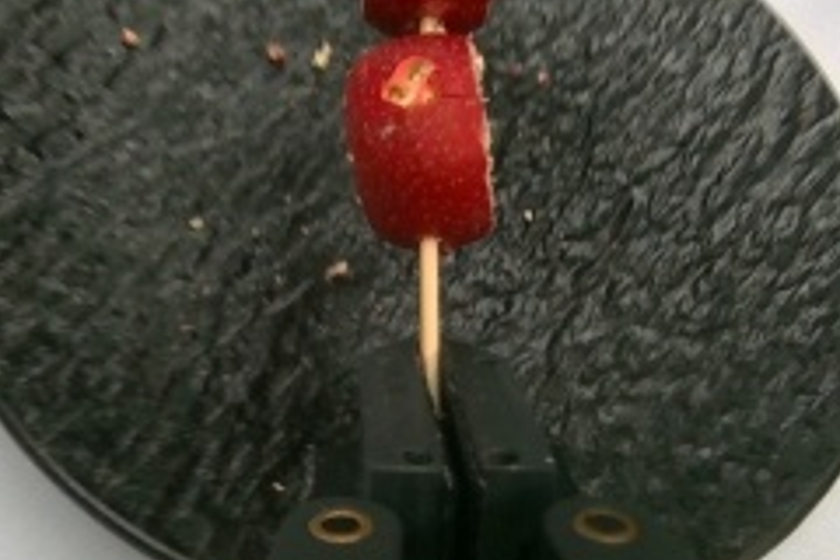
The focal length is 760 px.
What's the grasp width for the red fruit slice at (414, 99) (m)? 0.017
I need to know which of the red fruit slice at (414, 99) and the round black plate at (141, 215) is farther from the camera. round black plate
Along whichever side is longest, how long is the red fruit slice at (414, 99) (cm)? 2.5
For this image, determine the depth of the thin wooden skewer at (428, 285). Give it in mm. 102
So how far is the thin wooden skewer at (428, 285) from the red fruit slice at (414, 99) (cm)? 2.4
